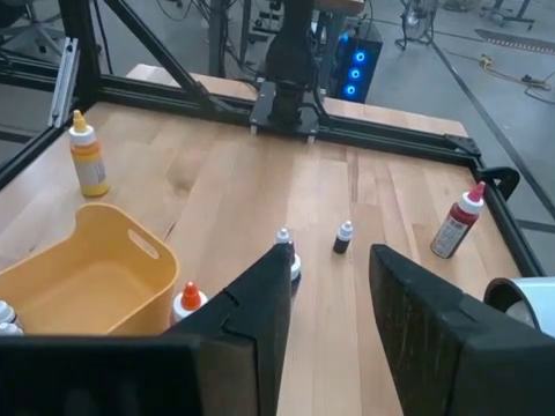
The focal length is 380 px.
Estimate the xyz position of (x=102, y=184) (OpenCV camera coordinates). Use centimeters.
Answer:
(-23.4, -3.2, 51.1)

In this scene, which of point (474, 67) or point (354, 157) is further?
point (474, 67)

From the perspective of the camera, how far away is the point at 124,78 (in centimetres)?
73.8

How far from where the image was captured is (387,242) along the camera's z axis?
52.2 centimetres

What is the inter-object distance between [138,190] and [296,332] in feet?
0.989

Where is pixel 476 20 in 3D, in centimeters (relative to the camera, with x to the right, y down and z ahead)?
(257.4, -242.3, 469.7)

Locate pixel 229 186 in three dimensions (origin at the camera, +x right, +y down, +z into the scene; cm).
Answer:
(-7.1, -3.2, 56.8)

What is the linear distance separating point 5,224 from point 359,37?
2565 mm

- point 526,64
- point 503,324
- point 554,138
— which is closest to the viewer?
point 503,324

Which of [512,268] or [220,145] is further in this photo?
[220,145]

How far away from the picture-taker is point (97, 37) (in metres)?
0.671

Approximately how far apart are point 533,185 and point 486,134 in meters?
0.628

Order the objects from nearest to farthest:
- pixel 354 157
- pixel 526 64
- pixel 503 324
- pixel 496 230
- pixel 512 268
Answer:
pixel 503 324 → pixel 512 268 → pixel 496 230 → pixel 354 157 → pixel 526 64

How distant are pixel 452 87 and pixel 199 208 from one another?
3.548 metres

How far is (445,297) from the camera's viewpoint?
2.76 inches

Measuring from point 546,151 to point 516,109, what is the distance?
72.8cm

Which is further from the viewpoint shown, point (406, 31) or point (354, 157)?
point (406, 31)

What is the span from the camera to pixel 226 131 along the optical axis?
688 millimetres

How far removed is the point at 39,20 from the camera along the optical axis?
2879mm

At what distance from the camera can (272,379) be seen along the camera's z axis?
0.261 ft

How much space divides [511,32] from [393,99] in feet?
8.741

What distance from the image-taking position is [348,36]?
2583 mm

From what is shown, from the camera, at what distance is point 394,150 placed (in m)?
0.703
